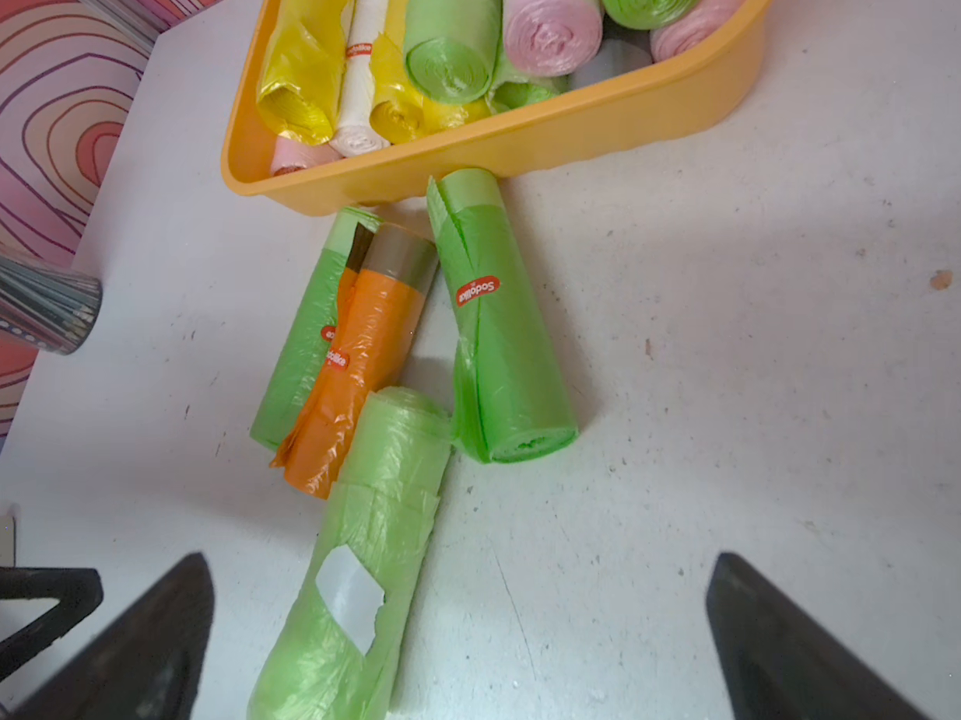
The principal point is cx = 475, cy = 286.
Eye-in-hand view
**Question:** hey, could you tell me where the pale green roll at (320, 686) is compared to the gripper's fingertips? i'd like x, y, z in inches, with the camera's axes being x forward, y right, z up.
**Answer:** (5.7, -2.5, -4.8)

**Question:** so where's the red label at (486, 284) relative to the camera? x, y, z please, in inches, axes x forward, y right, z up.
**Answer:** (10.4, 0.6, 0.0)

